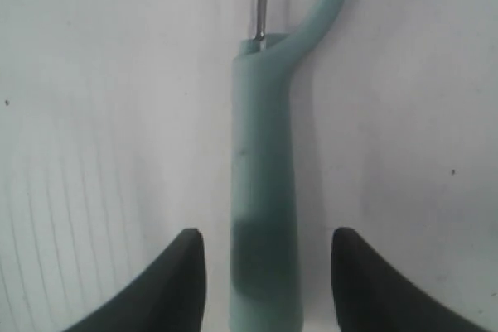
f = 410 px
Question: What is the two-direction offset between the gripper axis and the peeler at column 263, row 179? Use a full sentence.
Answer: The gripper should go 2 millimeters to the left and 23 millimeters up.

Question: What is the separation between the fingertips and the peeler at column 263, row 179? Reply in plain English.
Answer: Straight-line range from the fingertips to the peeler at column 263, row 179: 26 millimeters.

